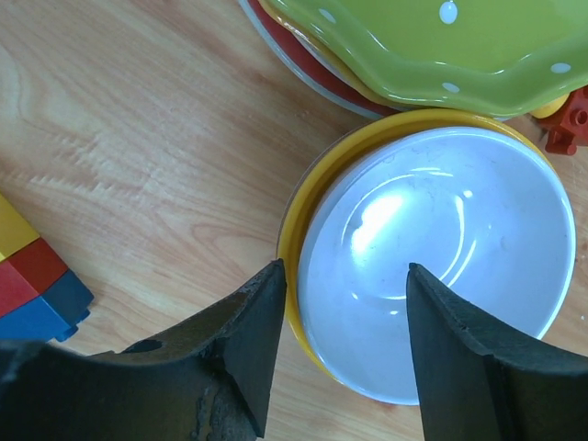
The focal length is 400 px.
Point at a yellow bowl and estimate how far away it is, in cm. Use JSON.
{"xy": [409, 123], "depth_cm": 14.1}
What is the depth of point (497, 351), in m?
0.07
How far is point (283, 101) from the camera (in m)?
0.20
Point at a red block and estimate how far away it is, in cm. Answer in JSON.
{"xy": [11, 284], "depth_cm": 16.4}
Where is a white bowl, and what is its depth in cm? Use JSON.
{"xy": [449, 202], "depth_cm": 16.2}
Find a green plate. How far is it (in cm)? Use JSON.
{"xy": [476, 55], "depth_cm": 15.4}
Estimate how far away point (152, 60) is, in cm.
18.3
